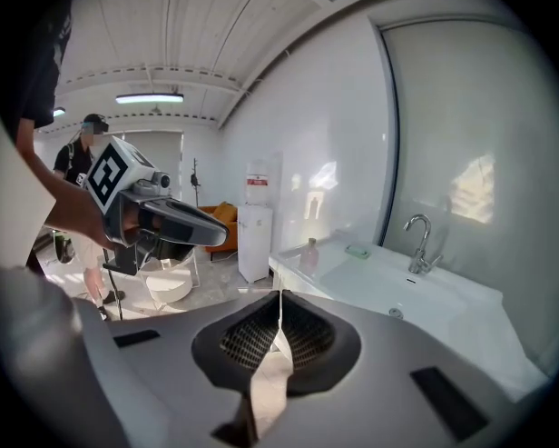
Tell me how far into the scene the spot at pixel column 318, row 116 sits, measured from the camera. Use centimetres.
85.2 centimetres.
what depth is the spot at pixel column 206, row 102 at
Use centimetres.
226.3 centimetres.
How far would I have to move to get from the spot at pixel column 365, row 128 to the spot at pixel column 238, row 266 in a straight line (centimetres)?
192.6 centimetres.
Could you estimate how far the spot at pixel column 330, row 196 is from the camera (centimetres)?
87.0 centimetres.
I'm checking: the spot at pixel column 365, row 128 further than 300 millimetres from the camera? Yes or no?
Yes.
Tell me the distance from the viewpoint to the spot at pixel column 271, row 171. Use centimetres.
138.0 centimetres.
